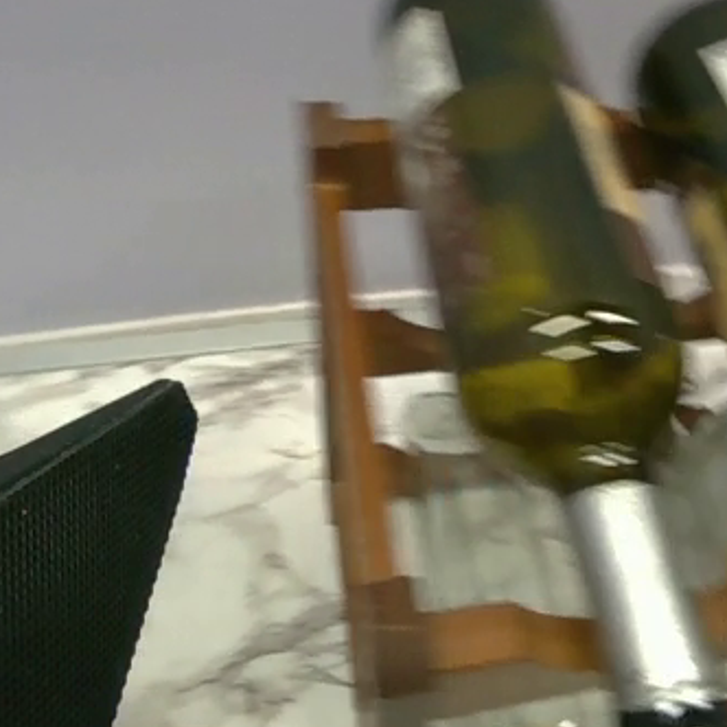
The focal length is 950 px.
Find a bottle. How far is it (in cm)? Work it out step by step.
Position in the image: (563, 351)
Opposite edges: (461, 394), (675, 332)
Span in pixels = √((675 - 461)² + (394 - 332)²) = 223 px
True span ≈ 6.6 cm
Depth = focal length × true span / span in pixels = 950 × 6.6 / 223 = 28.1 cm
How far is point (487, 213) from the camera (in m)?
0.288
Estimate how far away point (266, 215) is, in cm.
60.2
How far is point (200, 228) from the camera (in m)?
0.597
